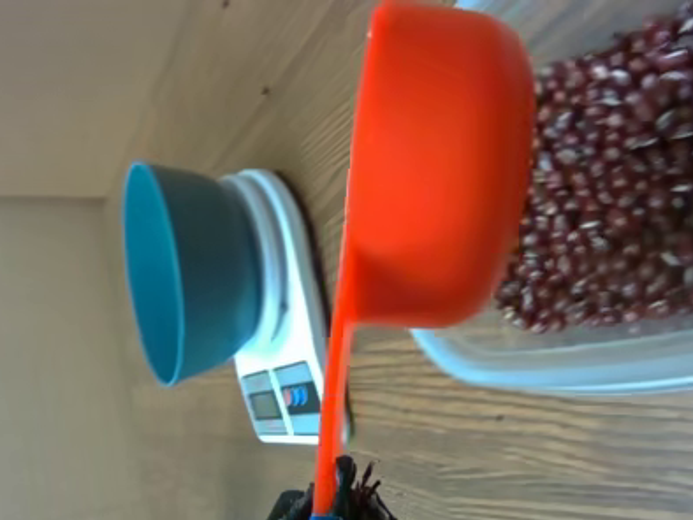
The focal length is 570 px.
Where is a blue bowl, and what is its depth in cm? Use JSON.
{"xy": [192, 253], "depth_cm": 36.1}
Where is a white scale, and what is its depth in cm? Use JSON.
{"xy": [282, 357], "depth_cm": 43.3}
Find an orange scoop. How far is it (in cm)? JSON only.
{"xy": [442, 148], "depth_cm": 9.3}
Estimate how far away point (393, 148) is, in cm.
9.2
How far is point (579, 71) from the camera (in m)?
0.180
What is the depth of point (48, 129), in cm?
80.0
